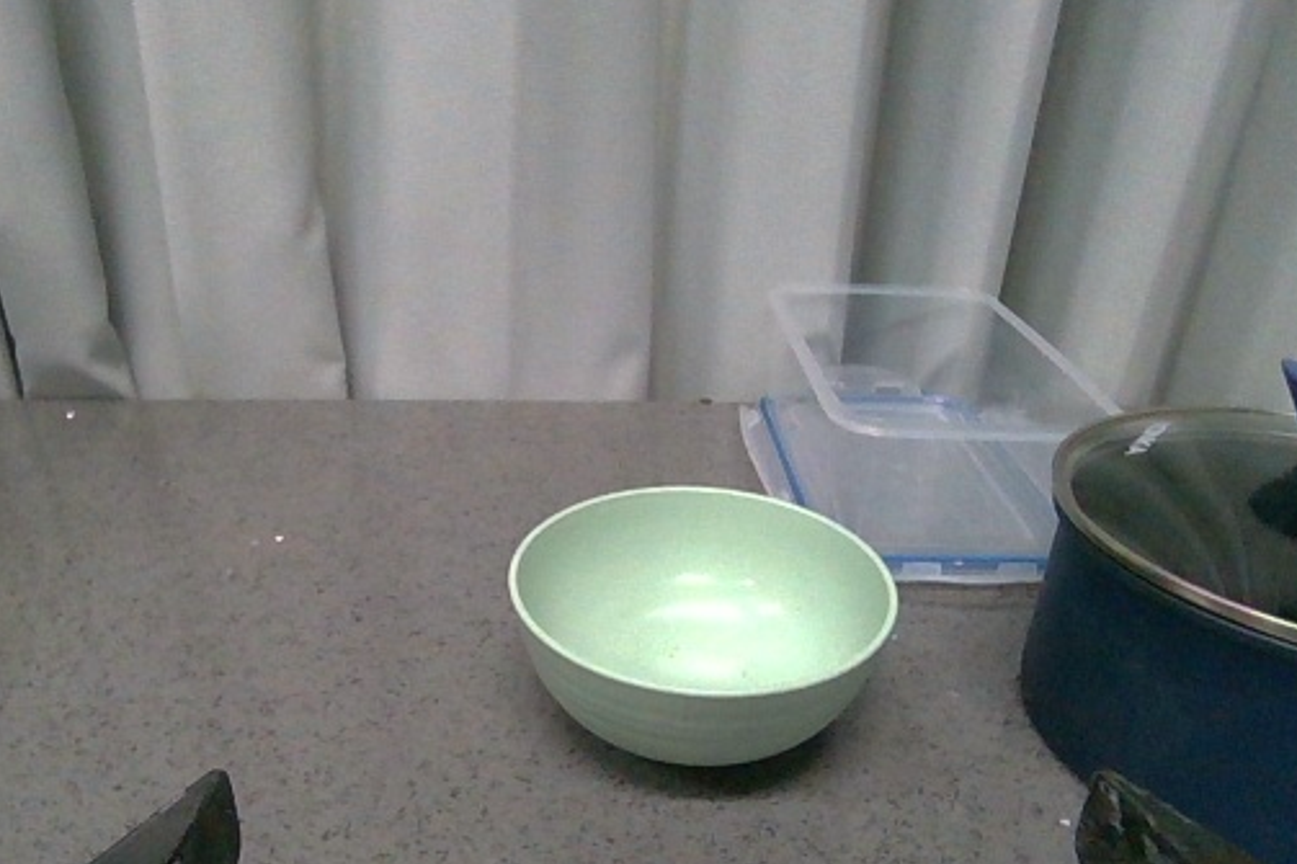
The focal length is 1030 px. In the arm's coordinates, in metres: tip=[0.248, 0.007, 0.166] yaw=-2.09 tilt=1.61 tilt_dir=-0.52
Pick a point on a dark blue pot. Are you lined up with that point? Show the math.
Dark blue pot: pixel (1223, 617)
Spot straight below the gripper: below the picture
Gap right in the picture ≈ 0.182 m
Gap up in the picture ≈ 0.174 m
Picture right, in the arm's axes = (cos(yaw), sin(yaw)) = (cos(-2.09), sin(-2.09)) = (-0.496, -0.868)
Picture up, in the arm's axes = (-sin(yaw), cos(yaw)) = (0.868, -0.496)
Move = gap right * picture right + gap up * picture up = 0.182 * (-0.496, -0.868) + 0.174 * (0.868, -0.496) = (0.061, -0.244) m
New position = tip + move = (0.248, 0.007) + (0.061, -0.244) = (0.309, -0.237) m
Distance to move = sqrt(0.061^2 + (-0.244)^2) = 0.252 m
Lined up (within 0.02 m)? 0.252 >= 0.02, so no
